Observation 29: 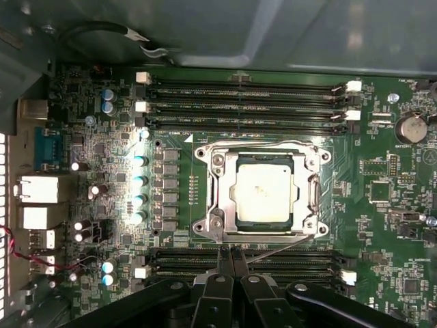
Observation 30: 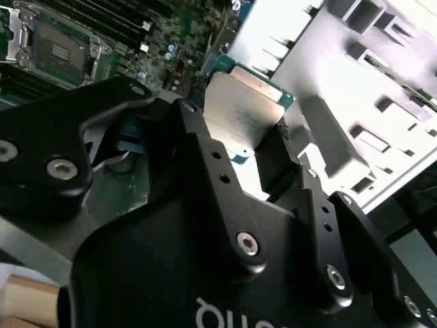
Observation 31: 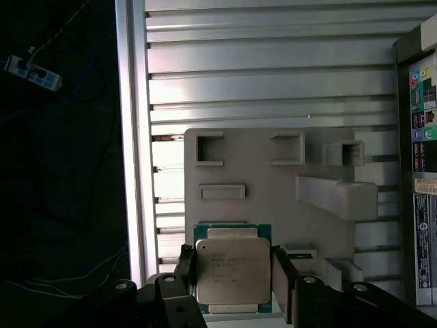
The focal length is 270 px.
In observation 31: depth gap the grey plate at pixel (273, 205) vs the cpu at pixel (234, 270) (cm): 19.2
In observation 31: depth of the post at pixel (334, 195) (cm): 22.0
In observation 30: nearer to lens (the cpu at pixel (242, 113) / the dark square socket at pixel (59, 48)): cpu
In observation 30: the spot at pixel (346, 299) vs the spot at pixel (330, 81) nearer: spot at pixel (346, 299)
